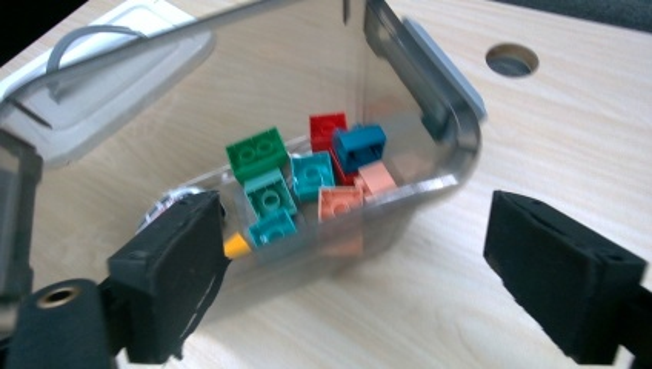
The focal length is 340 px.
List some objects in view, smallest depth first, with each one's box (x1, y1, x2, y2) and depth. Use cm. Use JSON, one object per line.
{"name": "white plastic lid", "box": [0, 0, 212, 166], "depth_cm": 21.8}
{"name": "clear plastic container", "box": [0, 0, 484, 315], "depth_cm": 22.2}
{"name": "blue toy brick", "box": [334, 125, 386, 174], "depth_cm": 24.7}
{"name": "orange toy brick", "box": [355, 161, 397, 198], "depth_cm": 24.8}
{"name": "orange toy brick", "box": [318, 188, 363, 221], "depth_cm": 25.0}
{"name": "blue toy brick", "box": [249, 209, 297, 249], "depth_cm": 25.8}
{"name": "blue toy brick", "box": [244, 169, 297, 220], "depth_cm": 26.2}
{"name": "red toy brick", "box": [329, 148, 358, 186], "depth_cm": 26.8}
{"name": "blue toy brick", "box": [291, 152, 335, 201], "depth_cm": 26.9}
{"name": "teal toy brick", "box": [226, 128, 288, 184], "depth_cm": 28.0}
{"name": "red toy brick", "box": [309, 112, 348, 152], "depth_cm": 28.5}

